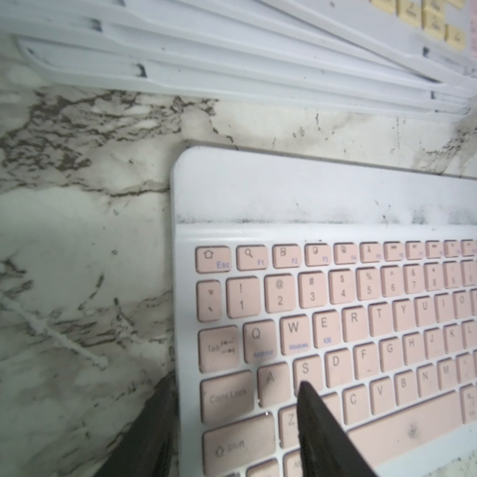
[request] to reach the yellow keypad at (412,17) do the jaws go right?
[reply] yep
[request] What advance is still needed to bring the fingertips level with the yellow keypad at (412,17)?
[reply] 8.4 cm
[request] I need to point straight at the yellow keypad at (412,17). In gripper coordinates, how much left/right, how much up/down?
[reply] 7.9 cm right / 11.8 cm up
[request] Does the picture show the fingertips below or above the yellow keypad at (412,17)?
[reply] below
